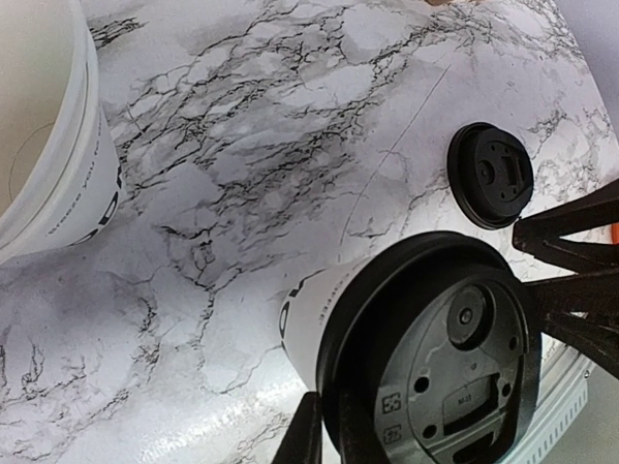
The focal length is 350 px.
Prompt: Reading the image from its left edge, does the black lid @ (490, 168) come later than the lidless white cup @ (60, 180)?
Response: yes

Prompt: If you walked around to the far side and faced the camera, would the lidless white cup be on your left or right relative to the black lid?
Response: right

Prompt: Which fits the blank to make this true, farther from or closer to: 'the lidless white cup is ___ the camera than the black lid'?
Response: closer to

